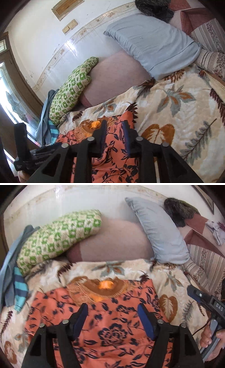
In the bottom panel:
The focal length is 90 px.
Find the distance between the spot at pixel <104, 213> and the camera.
about 56.4 cm
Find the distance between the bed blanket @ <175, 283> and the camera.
about 34.6 cm
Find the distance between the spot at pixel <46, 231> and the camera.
about 29.2 cm
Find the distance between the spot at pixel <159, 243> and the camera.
about 40.0 cm
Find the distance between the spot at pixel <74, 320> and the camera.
about 7.2 cm
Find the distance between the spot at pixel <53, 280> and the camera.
about 30.9 cm
